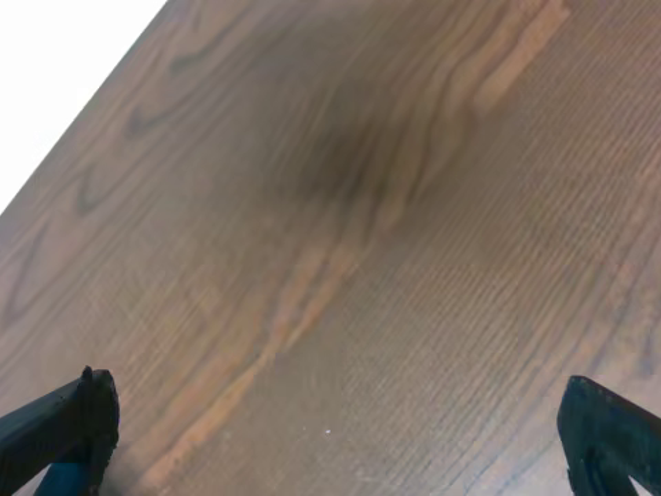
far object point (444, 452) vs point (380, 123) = point (380, 123)
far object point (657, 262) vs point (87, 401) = point (657, 262)
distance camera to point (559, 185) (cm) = 29.1
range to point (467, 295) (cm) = 29.7
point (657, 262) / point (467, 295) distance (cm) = 11.2
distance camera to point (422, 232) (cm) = 31.7
